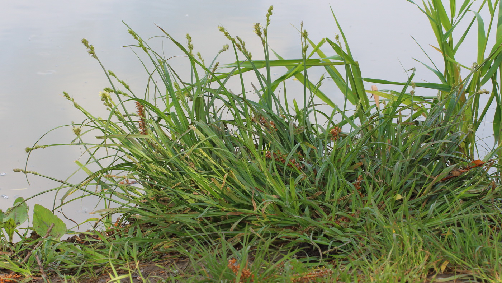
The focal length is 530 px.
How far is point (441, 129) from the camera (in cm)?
110.5
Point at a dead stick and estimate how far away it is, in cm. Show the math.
Location: (39, 242)
Endpoints: (23, 261), (53, 223)
Size in the image = sqrt((53 - 23)^2 + (261 - 223)^2) = 48 px
Actual size ≈ 9.6 cm
Distance = focal length * actual size / size in the image = 530 * 9.6 / 48 = 106.0 cm
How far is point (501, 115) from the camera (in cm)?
119.6
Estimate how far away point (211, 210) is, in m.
0.987
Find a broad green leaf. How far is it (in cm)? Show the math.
Location: (46, 222)
Endpoints: (33, 210), (62, 235)
Size in the image = sqrt((62 - 33)^2 + (235 - 210)^2) = 38 px
Actual size ≈ 7.8 cm
Distance = focal length * actual size / size in the image = 530 * 7.8 / 38 = 108.8 cm
